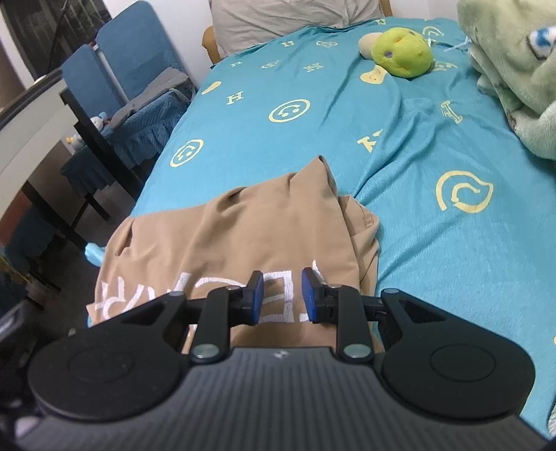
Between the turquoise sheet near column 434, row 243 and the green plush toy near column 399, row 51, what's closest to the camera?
The turquoise sheet is the nearer one.
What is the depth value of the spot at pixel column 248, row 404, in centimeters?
The depth is 4.1 cm.
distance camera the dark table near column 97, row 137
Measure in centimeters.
The dark table near column 97, row 137 sits about 67.5 cm away.
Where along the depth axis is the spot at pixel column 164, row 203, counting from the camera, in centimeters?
Around 37.6 cm.
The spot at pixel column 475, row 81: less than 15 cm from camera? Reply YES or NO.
NO
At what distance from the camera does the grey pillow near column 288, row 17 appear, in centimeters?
The camera is 74.8 cm from the grey pillow near column 288, row 17.
